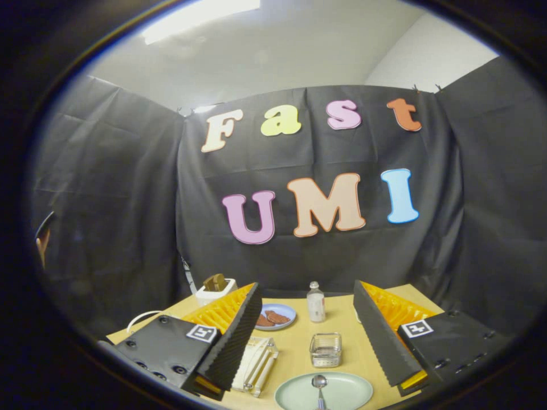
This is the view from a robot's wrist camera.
[request] What's the range from the camera to the bottle at <315, 302>?
[reply] 54 cm
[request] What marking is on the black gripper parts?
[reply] Each one has a square black-and-white marker on it.
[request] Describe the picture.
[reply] A wide-angle view shows two black and yellow gripper fingers over a table with plates, a spoon, a bottle and a glass container, in front of a black curtain with colourful letters reading "Fast UMI".
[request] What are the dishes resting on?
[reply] They are on a light wood-coloured tabletop.
